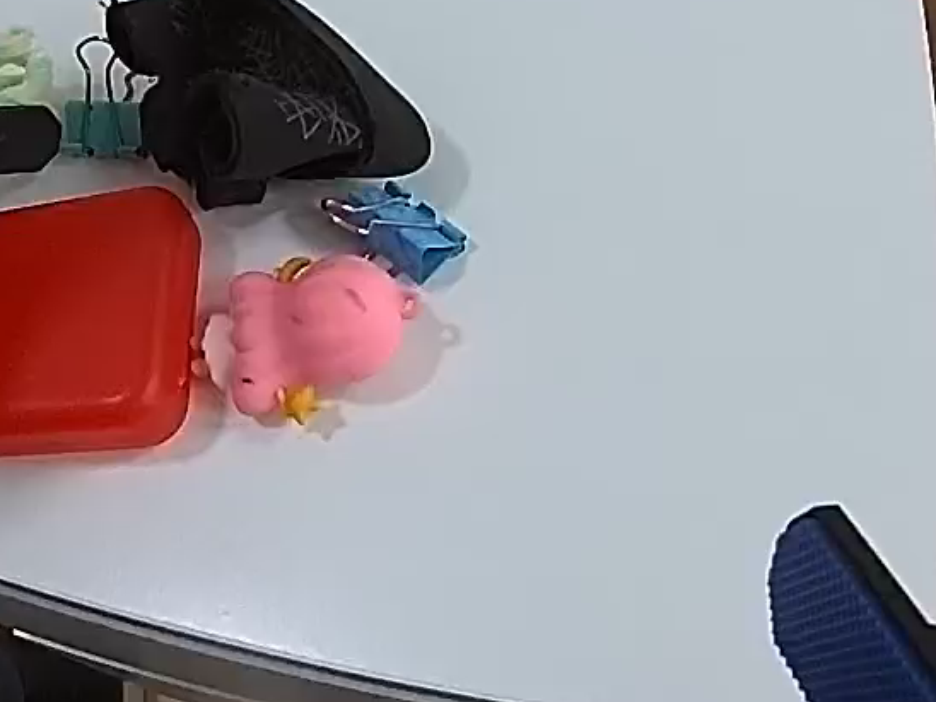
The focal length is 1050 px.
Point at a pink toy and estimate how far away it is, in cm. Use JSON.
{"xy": [301, 333], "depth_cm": 21.9}
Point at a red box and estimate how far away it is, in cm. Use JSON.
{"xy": [64, 340], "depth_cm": 23.1}
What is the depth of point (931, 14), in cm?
50.5
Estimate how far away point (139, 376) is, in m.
0.221
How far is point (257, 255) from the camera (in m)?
0.254
